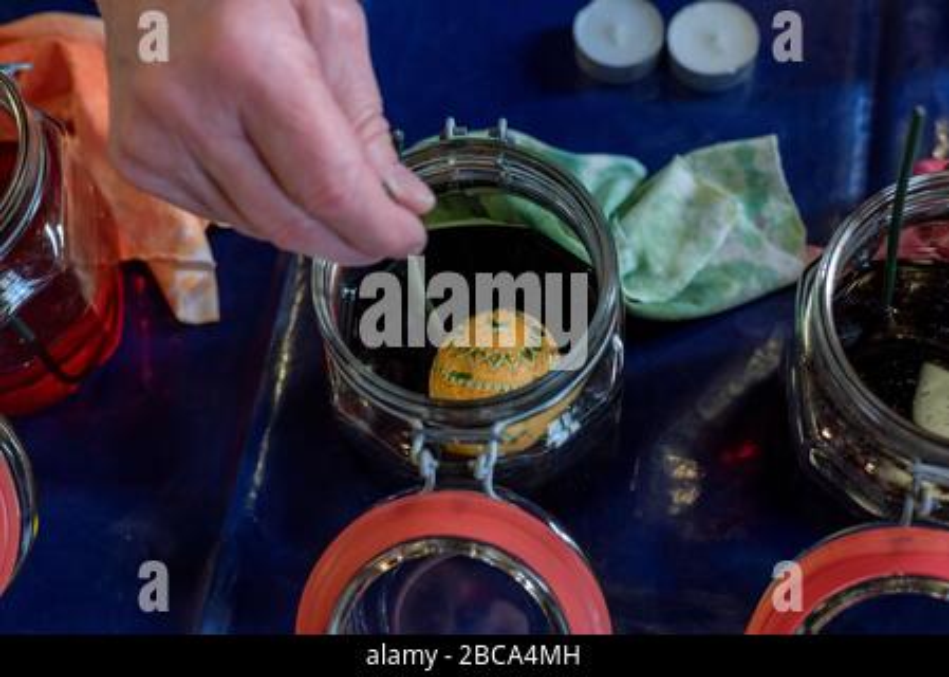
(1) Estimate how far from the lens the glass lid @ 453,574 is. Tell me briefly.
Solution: 27.6 inches.
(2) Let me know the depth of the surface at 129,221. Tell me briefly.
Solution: It's roughly 30.8 inches from the lens.
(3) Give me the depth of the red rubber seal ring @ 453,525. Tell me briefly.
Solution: The camera is 25.4 inches from the red rubber seal ring @ 453,525.
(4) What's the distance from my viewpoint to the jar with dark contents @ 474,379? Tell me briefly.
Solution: It's about 26.7 inches away.
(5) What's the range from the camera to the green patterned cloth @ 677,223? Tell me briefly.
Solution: It's 30.0 inches away.
